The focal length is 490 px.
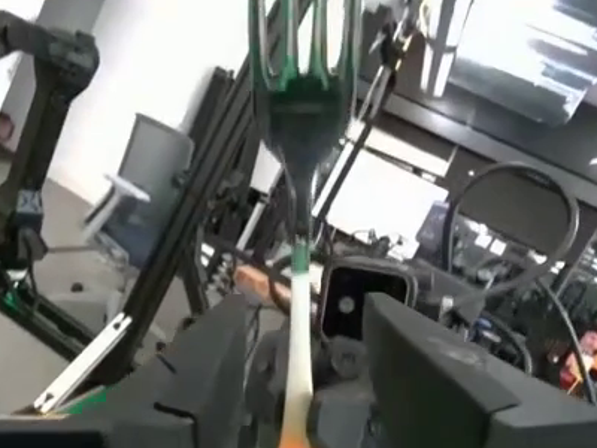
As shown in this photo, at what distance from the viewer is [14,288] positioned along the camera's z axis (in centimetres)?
74.2

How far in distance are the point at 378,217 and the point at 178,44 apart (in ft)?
6.449

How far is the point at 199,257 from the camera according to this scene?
26.58 inches

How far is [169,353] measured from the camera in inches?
2.92

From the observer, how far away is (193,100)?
3.599 m

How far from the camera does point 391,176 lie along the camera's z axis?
12.294 feet

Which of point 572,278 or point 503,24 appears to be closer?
point 503,24

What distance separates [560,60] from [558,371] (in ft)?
7.326

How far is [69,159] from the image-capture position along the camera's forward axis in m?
3.841

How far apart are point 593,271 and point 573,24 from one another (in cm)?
203.5

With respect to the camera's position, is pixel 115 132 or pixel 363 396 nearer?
pixel 363 396

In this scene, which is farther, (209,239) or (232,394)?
(209,239)

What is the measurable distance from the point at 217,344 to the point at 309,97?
0.206 feet

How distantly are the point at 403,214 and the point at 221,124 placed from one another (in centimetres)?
320.4

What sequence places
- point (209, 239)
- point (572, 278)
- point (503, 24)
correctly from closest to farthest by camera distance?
point (209, 239), point (503, 24), point (572, 278)

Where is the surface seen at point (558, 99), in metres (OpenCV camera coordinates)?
(1.882, -0.901, 3.664)

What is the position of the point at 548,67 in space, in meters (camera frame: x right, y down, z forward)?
(1.671, -1.044, 3.391)

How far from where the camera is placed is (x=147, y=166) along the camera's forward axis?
2.511 m

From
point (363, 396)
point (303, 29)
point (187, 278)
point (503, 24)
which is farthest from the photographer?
point (503, 24)

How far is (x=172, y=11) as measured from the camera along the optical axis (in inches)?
141.64

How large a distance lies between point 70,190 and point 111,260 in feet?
5.469

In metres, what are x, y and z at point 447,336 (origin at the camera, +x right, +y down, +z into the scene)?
(0.025, 0.019, 0.085)

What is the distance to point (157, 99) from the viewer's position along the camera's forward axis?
11.964 feet
